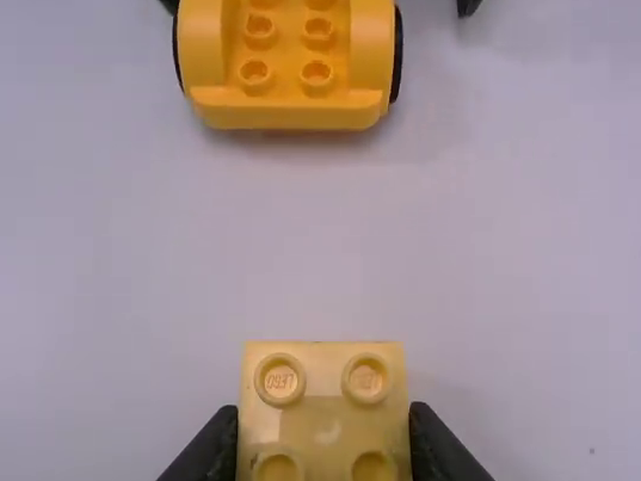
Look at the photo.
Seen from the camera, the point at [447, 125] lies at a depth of 5.7 in.
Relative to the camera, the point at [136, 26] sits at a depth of 6.5 in.
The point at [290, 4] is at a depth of 5.3 in.
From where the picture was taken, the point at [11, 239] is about 5.1 in away.
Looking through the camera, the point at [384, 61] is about 4.7 in away.
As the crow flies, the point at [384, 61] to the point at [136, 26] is 3.8 in.
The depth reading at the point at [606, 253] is 5.0 in.
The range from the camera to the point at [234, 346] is 4.6 in.
